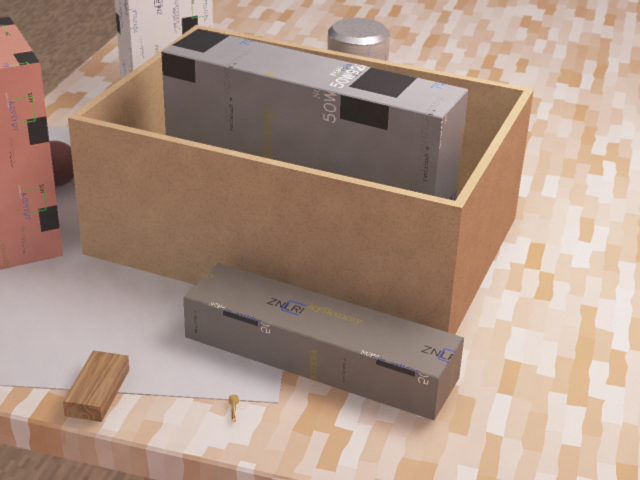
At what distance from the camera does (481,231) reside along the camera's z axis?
0.80 metres

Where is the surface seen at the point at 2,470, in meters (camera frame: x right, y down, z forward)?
(-0.558, 0.405, 1.947)

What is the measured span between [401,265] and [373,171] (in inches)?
2.78

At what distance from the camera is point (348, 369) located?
0.73 metres

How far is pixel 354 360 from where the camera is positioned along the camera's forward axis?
728 millimetres

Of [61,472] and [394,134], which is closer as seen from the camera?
[394,134]

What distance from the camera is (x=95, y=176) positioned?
2.723 feet

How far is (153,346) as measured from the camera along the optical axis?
2.563 feet

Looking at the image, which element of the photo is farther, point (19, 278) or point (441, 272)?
point (19, 278)

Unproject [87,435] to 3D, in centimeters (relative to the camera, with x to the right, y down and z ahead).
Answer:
(-14.9, 12.5, 70.8)

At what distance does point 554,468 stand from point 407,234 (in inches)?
7.04

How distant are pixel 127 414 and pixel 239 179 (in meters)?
0.18

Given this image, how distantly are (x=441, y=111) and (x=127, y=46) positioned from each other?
399mm

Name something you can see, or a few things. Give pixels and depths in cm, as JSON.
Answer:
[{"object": "box", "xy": [325, 339], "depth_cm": 73.4}]

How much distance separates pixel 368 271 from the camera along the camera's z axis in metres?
0.77

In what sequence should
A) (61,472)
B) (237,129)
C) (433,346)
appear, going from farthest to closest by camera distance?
1. (61,472)
2. (237,129)
3. (433,346)

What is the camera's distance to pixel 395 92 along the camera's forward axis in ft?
2.50

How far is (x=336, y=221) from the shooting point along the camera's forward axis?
2.505ft
